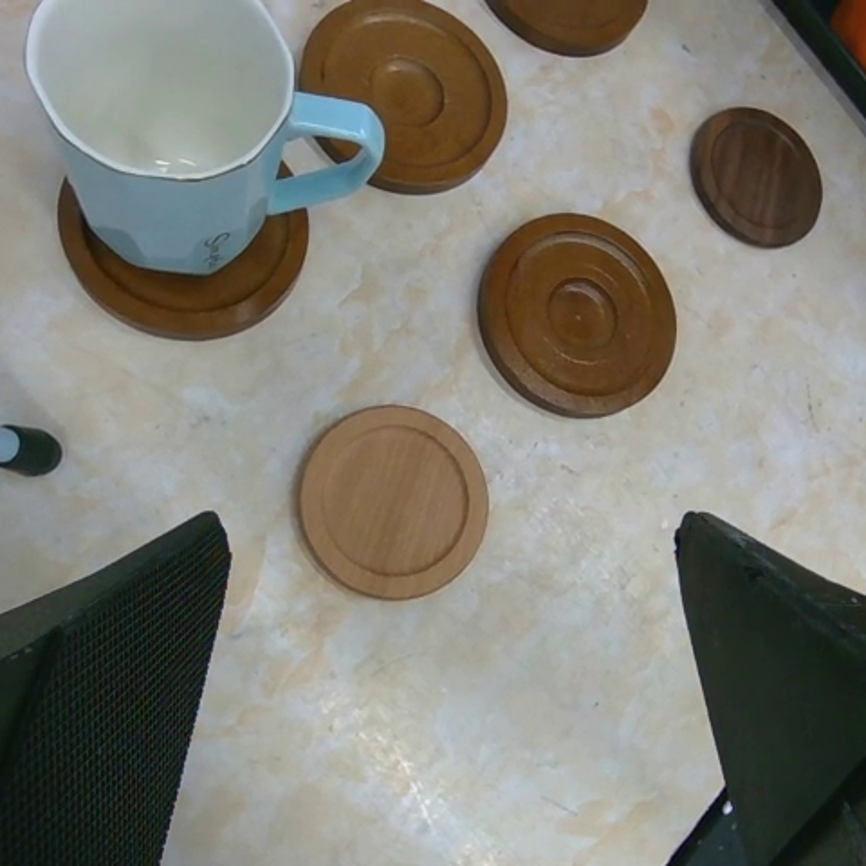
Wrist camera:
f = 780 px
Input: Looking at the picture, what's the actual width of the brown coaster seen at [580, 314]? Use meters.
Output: approx. 0.108 meters
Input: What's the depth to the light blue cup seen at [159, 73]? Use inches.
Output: approx. 11.9 inches
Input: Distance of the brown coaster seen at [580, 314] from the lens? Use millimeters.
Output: approx. 410 millimeters
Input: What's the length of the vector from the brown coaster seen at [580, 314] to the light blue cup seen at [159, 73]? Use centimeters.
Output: approx. 22.5 centimeters
